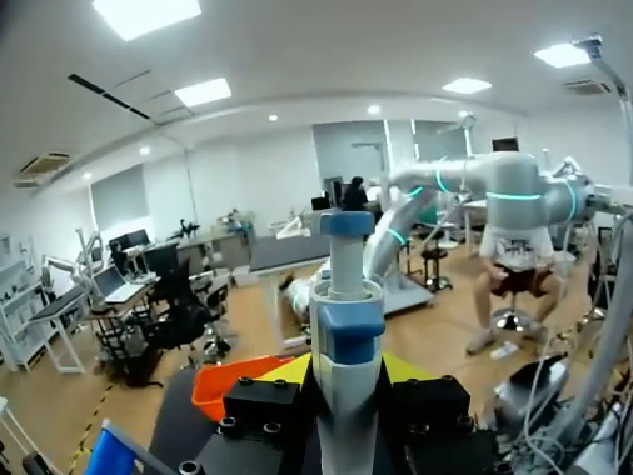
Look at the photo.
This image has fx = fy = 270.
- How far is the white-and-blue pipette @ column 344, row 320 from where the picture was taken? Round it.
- 3 in
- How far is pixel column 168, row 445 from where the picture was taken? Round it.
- 17 in
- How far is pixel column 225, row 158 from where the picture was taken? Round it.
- 192 in
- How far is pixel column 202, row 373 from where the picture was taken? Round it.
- 25 in
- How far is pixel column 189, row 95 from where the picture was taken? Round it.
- 98 in
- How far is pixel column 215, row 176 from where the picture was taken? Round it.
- 193 in
